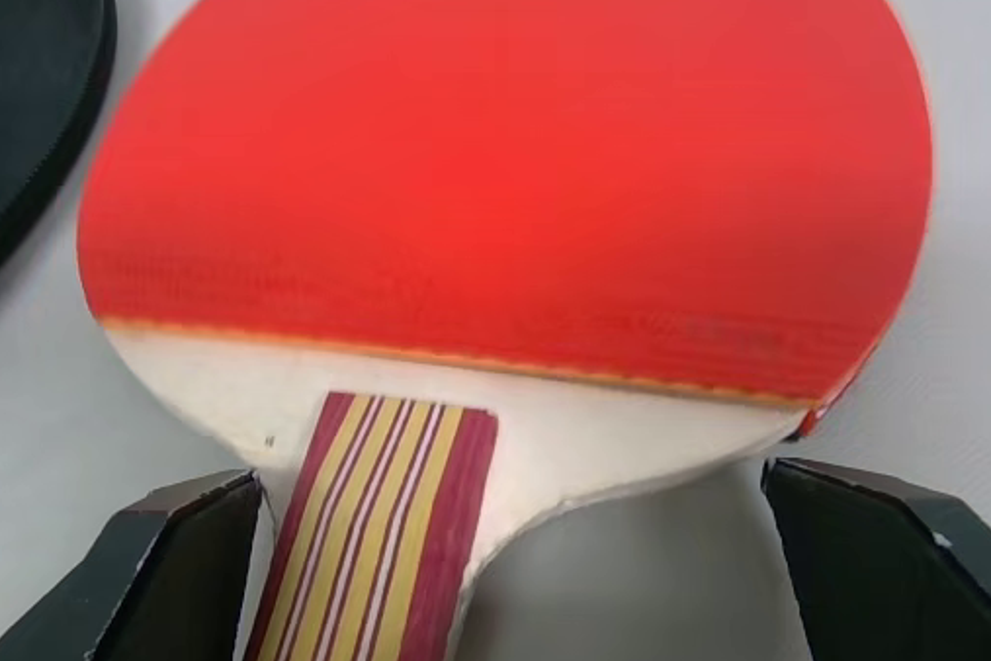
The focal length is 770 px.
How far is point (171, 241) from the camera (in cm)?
11.9
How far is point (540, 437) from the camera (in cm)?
9.7
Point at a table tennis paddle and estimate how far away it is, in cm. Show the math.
Position in the image: (491, 263)
Opposite edges: (178, 410), (906, 285)
Span in the image = √((906 - 178)² + (410 - 285)²) = 739 px
Physical span ≈ 9.7 cm
Distance = focal length · physical span / span in the image = 770 · 9.7 / 739 = 10.1 cm
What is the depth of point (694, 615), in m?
0.105
